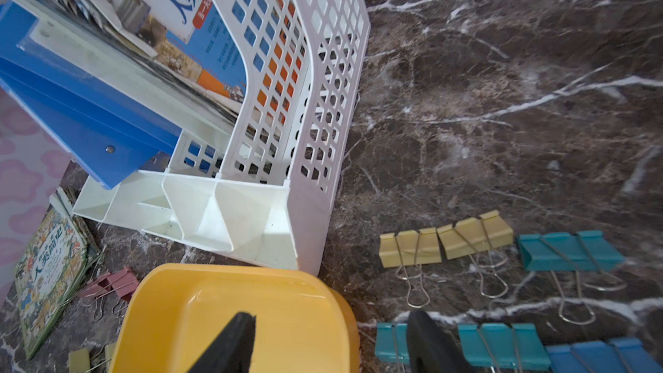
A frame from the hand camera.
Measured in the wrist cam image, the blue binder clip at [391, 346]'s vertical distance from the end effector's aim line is 11.5 centimeters down.
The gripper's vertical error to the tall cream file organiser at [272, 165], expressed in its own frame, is 3.6 centimeters down.
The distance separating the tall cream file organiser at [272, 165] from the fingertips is 23.8 centimeters.
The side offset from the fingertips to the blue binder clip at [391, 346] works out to 5.1 centimeters right.
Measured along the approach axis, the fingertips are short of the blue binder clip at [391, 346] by 6.7 centimeters.
